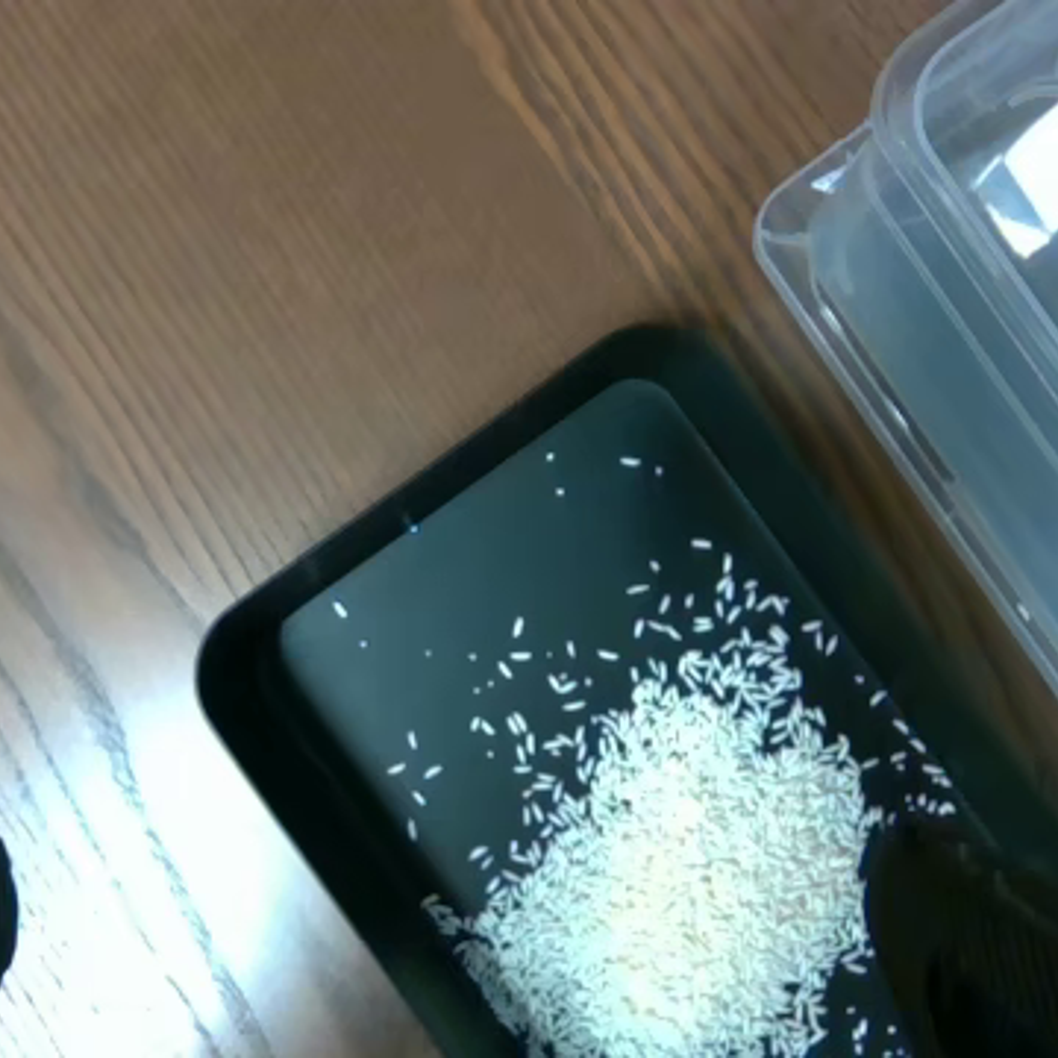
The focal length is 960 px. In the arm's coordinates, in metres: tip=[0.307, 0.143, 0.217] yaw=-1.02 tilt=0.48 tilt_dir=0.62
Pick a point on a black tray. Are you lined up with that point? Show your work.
Black tray: pixel (518, 533)
Spot straight below the gripper: (449, 649)
Error right in the image: about 0.023 m
Error up in the image: about 0.040 m
Image right, in the arm's axes = (cos(yaw), sin(yaw)) = (cos(-1.02), sin(-1.02)) = (0.523, -0.852)
Image up, in the arm's axes = (-sin(yaw), cos(yaw)) = (0.852, 0.523)
Move = error right * image right + error up * image up = 0.023 * (0.523, -0.852) + 0.040 * (0.852, 0.523) = (0.046, 0.001) m
New position = tip + move = (0.307, 0.143) + (0.046, 0.001) = (0.353, 0.144) m
Length of the move = sqrt(0.046^2 + 0.001^2) = 0.046 m
Lined up (within 0.02 m)? 0.046 >= 0.02, so no
